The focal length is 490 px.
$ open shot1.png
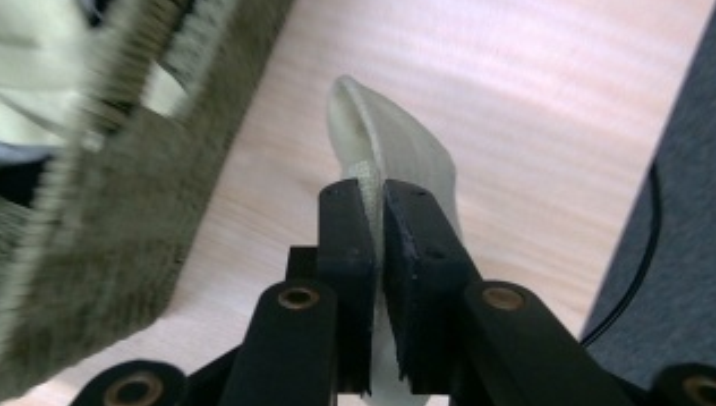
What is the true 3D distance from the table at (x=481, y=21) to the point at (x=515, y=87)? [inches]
It's about 1.3 inches.
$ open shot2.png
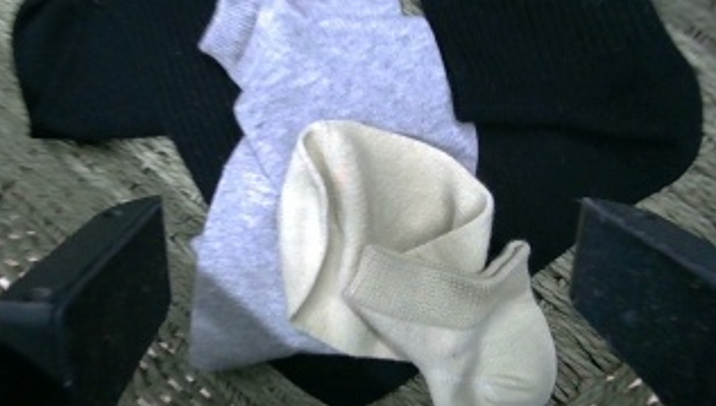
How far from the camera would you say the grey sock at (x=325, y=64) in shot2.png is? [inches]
It's 6.6 inches away.
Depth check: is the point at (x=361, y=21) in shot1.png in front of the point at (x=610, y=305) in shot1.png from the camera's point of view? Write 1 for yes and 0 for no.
1
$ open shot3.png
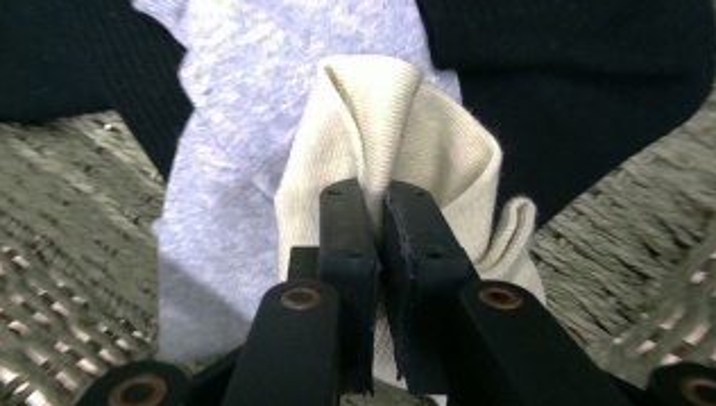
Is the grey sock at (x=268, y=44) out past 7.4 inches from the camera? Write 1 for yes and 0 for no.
0
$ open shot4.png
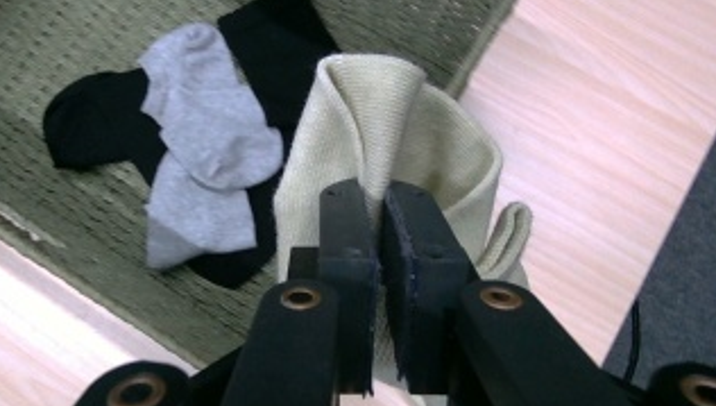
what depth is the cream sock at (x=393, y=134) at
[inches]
Depth: 4.6 inches.
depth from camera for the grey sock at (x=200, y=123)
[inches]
That's 13.7 inches.
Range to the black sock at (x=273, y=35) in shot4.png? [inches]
14.8 inches.
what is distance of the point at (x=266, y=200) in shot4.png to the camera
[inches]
Roughly 14.1 inches from the viewpoint.
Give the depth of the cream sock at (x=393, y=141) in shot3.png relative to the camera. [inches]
4.8 inches or so.
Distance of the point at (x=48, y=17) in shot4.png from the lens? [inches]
Roughly 15.3 inches from the viewpoint.
